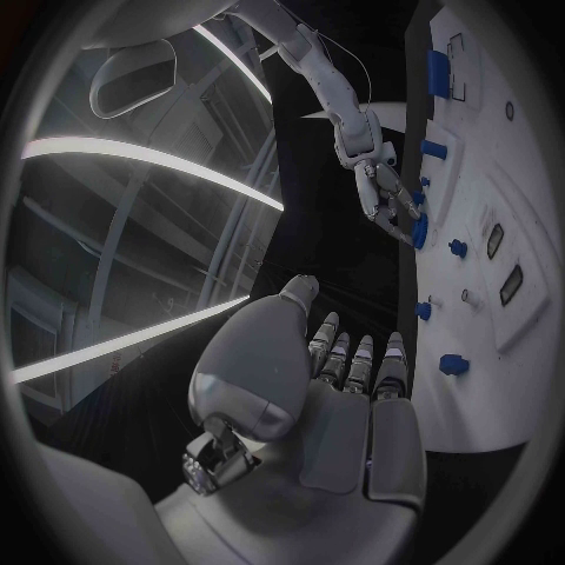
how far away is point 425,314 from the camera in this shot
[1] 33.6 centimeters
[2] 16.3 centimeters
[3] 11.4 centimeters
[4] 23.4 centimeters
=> 2
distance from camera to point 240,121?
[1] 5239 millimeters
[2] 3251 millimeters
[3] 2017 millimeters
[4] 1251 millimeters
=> 3
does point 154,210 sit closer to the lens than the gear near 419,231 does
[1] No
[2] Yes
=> 1
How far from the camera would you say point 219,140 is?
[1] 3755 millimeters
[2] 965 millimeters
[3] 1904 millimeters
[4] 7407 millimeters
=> 3
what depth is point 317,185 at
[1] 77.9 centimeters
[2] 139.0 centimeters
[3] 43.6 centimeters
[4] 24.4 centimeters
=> 2
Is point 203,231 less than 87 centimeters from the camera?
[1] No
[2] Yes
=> 1
